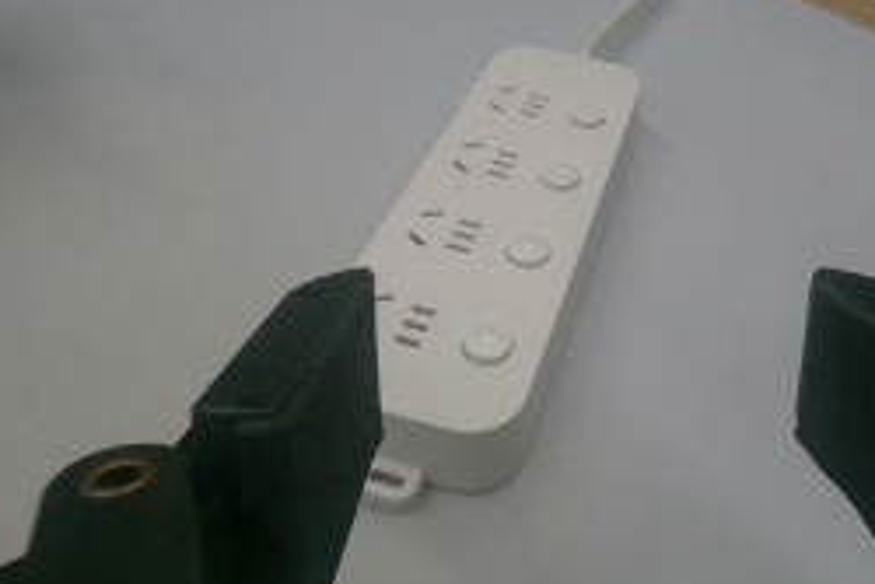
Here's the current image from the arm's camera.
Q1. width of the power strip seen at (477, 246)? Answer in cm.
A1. That'd be about 6.8cm.

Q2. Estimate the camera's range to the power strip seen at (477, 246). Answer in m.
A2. It's about 0.252m away.

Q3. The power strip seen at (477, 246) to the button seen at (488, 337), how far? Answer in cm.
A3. About 4.0cm.

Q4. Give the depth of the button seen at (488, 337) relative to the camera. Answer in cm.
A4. Maybe 22.3cm.

